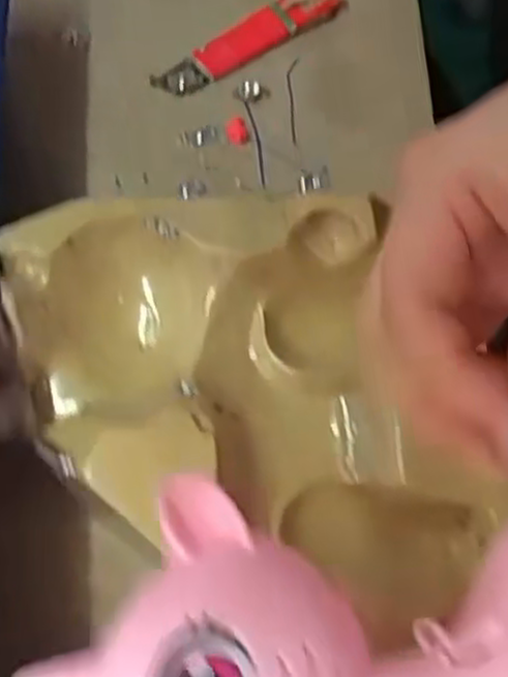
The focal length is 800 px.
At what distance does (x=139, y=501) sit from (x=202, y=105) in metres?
0.196

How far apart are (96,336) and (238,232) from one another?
67mm

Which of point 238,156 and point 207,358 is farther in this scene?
point 238,156

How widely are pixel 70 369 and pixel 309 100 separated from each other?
17.4 cm

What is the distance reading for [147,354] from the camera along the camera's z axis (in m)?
0.317

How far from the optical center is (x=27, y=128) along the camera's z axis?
1.367ft

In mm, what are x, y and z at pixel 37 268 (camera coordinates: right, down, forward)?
(-80, -28, 300)

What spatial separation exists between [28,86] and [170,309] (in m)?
0.167

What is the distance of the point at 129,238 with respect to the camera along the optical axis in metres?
0.307

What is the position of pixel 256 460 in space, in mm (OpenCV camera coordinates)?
(1, 41, 294)

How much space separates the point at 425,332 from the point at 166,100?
24.4 cm

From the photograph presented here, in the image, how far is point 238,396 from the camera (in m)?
0.298

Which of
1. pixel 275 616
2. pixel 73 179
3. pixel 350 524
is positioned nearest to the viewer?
pixel 275 616

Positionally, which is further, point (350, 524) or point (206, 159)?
point (206, 159)

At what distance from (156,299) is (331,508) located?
0.334 feet

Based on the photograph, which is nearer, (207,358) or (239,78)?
(207,358)

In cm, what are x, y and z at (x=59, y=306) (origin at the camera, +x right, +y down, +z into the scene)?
(-7.3, -1.4, 30.5)

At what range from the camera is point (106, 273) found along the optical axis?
12.11 inches

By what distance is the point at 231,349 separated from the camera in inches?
12.03

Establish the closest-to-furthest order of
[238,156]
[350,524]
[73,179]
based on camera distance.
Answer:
[350,524] → [238,156] → [73,179]

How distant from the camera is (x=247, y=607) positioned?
0.173 meters

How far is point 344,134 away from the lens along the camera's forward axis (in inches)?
14.51

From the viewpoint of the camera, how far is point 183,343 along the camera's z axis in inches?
12.60
